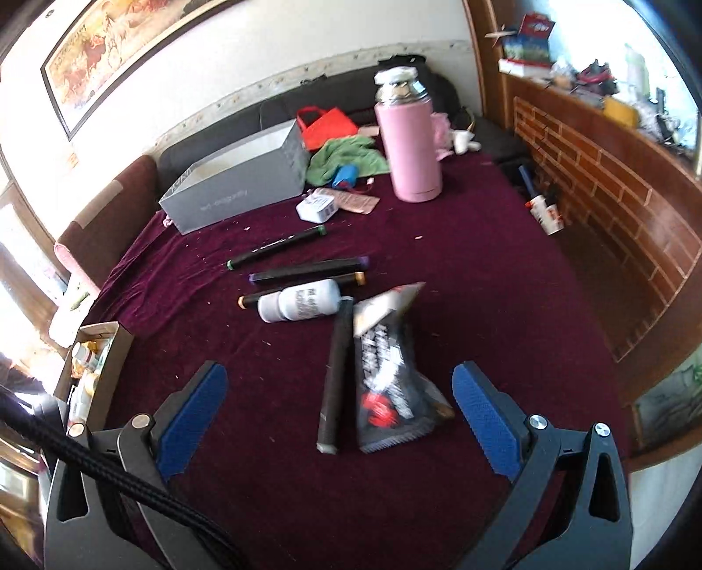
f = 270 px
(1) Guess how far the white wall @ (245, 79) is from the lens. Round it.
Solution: 115 cm
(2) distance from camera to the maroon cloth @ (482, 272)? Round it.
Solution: 24 cm
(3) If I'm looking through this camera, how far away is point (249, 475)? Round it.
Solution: 18 cm
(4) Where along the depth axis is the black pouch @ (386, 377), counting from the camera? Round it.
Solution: 16 cm
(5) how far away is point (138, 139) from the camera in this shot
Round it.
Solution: 131 cm
